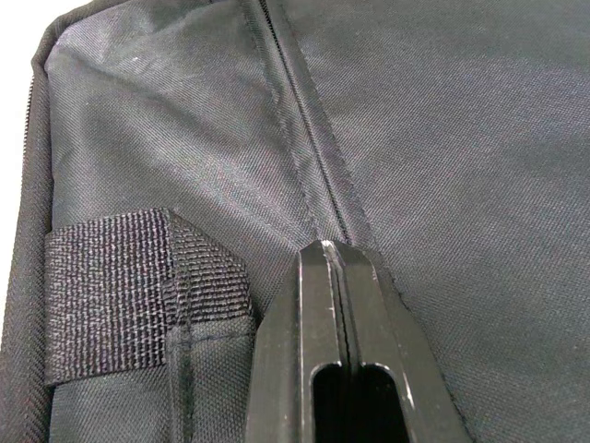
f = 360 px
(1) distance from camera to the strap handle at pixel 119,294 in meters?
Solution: 0.088 m
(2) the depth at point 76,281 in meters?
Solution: 0.093 m
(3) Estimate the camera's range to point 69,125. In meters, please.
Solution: 0.129 m
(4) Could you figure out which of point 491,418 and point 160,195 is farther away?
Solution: point 160,195
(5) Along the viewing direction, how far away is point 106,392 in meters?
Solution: 0.082 m
